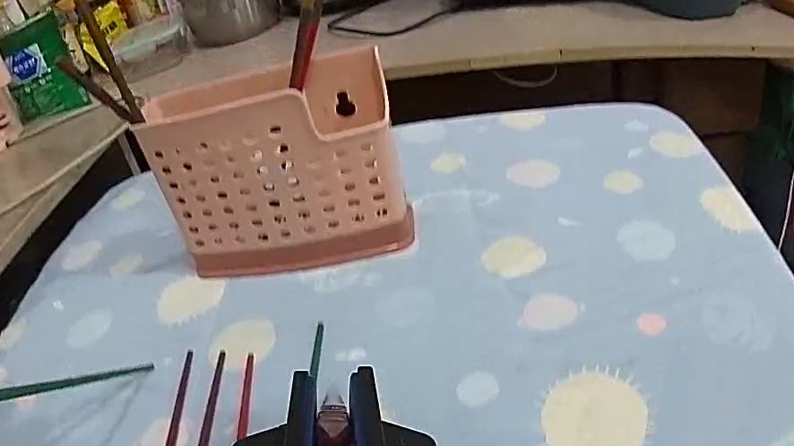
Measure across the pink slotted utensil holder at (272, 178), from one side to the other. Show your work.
Real span ≈ 15.8 cm
Opposite edges: (251, 72), (295, 269)
Apparent span = √((295 - 251)² + (269 - 72)²) = 202 px
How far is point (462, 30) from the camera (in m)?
0.723
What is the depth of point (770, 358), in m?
0.254
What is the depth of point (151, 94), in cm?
81.1
